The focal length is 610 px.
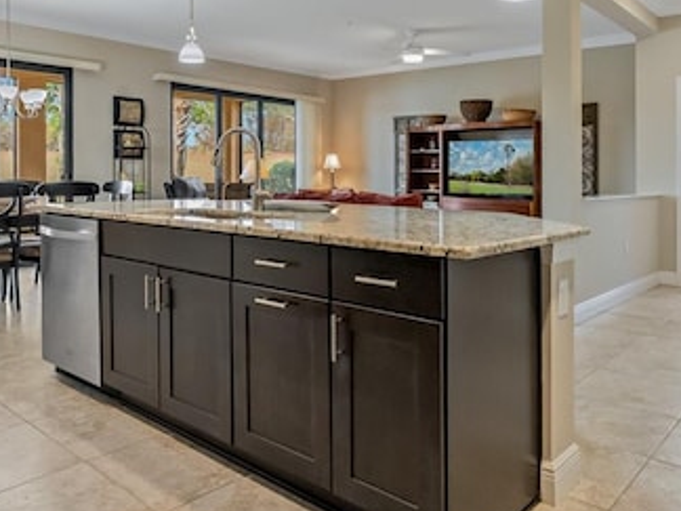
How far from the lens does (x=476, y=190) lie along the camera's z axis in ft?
26.8

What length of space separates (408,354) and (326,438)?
1.42 feet

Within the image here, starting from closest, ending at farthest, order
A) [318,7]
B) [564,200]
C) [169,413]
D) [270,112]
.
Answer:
1. [169,413]
2. [564,200]
3. [318,7]
4. [270,112]

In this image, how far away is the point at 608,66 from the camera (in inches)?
280

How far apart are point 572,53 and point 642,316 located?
206cm

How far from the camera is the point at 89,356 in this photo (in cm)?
287

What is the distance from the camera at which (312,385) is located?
192 cm

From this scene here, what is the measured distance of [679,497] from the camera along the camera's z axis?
2.18 m

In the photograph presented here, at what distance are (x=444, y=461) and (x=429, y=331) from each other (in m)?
0.33

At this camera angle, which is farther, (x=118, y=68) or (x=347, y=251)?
(x=118, y=68)

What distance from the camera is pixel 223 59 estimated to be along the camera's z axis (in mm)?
8243

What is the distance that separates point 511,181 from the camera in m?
7.90

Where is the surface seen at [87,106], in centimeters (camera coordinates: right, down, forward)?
(-293, -173, 668)

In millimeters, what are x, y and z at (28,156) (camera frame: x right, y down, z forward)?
(-3405, -1085, 6342)

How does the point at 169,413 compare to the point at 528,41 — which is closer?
the point at 169,413

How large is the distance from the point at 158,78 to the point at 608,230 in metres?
5.46

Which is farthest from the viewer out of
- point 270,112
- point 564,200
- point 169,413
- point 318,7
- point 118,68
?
point 270,112

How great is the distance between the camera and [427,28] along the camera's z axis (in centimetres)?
669

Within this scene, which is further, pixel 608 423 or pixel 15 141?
pixel 15 141

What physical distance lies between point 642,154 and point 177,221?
5.29 metres

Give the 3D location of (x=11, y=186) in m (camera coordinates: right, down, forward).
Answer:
(-2.33, -0.50, 4.13)

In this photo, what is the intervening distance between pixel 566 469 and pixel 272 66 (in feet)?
25.6

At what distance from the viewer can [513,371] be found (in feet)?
6.34
